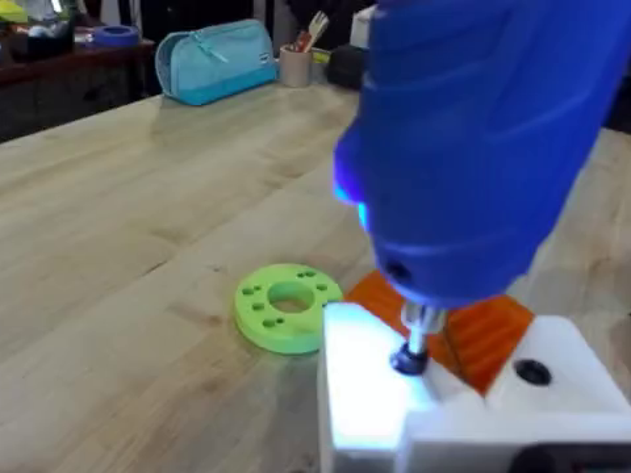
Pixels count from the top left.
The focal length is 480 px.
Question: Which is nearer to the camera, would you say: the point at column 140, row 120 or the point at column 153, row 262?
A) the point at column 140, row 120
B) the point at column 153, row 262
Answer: B

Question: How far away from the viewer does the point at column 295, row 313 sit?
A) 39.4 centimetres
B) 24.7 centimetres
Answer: A

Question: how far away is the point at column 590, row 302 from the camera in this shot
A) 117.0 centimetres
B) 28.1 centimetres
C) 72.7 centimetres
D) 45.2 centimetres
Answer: D

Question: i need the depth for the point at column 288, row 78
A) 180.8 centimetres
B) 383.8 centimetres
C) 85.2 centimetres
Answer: C

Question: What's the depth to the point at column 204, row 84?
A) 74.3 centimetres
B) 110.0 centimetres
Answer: A

